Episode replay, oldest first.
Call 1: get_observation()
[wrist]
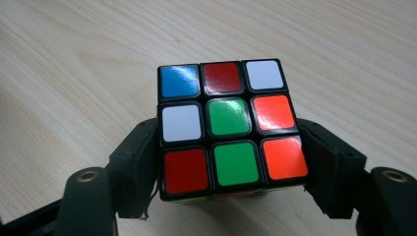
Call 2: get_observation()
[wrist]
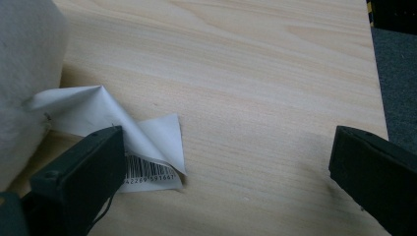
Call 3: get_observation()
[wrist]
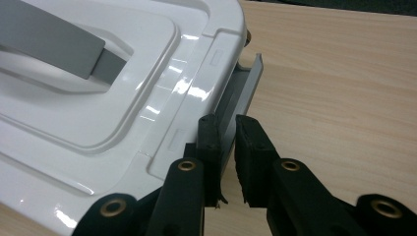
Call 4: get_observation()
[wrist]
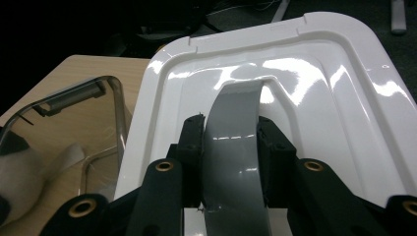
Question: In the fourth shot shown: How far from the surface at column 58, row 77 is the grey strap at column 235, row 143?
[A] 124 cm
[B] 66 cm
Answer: B

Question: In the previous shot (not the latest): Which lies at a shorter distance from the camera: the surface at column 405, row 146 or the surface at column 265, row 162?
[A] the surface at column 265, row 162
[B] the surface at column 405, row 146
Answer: A

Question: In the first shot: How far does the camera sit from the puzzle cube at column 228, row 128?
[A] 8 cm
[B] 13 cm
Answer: A

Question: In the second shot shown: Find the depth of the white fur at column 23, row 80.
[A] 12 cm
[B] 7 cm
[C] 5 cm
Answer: B

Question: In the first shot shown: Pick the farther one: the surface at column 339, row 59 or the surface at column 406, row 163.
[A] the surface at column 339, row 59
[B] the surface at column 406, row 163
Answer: A

